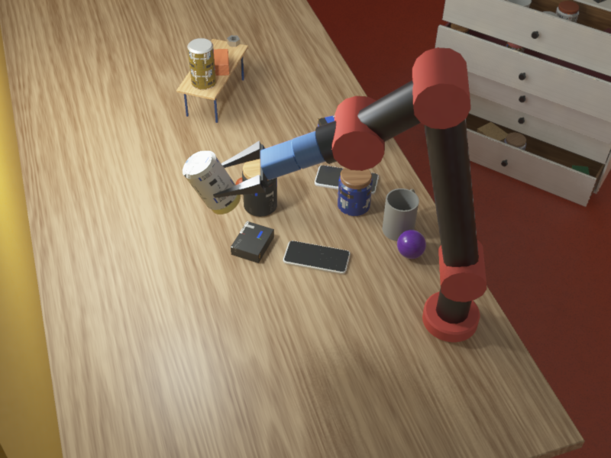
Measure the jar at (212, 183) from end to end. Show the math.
Physical span ≈ 12.5 cm
Endpoints: (192, 156), (232, 209)
Apparent span = √((232 − 192)² + (209 − 156)²) = 66 px
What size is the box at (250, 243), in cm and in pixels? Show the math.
Physical span ≈ 9.1 cm
Endpoints: (242, 258), (261, 226)
Apparent span = √((261 − 242)² + (258 − 226)²) = 37 px
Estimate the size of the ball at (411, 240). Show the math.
Physical span ≈ 6.4 cm
Endpoints: (411, 230), (411, 258)
Apparent span = 258 − 230 = 28 px
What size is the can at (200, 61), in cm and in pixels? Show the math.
Physical span ≈ 13.2 cm
Endpoints: (199, 38), (203, 89)
Apparent span = √((203 − 199)² + (89 − 38)²) = 51 px
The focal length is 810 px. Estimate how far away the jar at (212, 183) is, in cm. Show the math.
Depth = focal length × physical span ÷ apparent span = 810 × 12.5 ÷ 66 = 153.4 cm
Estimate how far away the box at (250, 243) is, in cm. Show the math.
Depth = focal length × physical span ÷ apparent span = 810 × 9.1 ÷ 37 = 199.2 cm
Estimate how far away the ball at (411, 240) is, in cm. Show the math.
Depth = focal length × physical span ÷ apparent span = 810 × 6.4 ÷ 28 = 185.1 cm
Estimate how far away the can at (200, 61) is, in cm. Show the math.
Depth = focal length × physical span ÷ apparent span = 810 × 13.2 ÷ 51 = 209.6 cm
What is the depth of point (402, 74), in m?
3.931
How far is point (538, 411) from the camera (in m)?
1.616
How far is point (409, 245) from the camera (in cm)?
184.5
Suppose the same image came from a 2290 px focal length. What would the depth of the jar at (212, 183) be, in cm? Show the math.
Depth = focal length × physical span ÷ apparent span = 2290 × 12.5 ÷ 66 = 433.7 cm
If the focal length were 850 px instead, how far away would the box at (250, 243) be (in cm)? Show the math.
Depth = focal length × physical span ÷ apparent span = 850 × 9.1 ÷ 37 = 209.1 cm
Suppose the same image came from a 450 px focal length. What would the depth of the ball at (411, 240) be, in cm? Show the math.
Depth = focal length × physical span ÷ apparent span = 450 × 6.4 ÷ 28 = 102.9 cm
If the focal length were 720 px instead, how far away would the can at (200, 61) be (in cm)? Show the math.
Depth = focal length × physical span ÷ apparent span = 720 × 13.2 ÷ 51 = 186.4 cm
